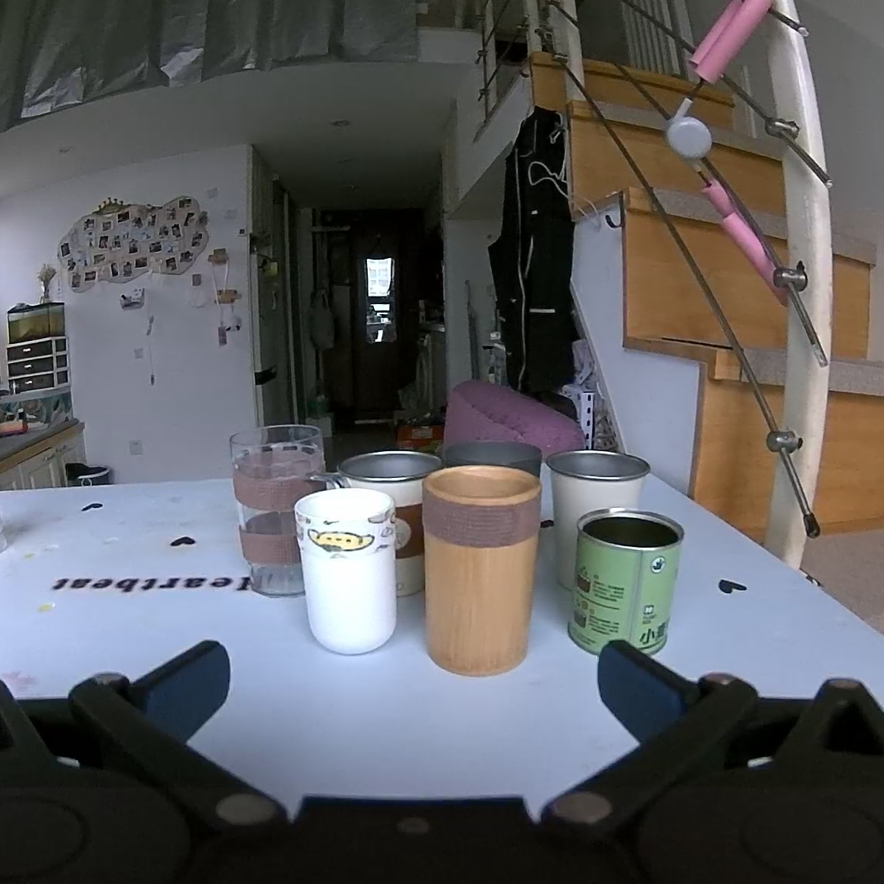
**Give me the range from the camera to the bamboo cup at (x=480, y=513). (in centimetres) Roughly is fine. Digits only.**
30

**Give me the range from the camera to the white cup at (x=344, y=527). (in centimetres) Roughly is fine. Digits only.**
32

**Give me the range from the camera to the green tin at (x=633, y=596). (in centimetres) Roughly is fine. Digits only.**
32

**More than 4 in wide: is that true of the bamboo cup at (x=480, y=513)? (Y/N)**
N

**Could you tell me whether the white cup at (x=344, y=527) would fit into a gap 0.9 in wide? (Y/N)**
N

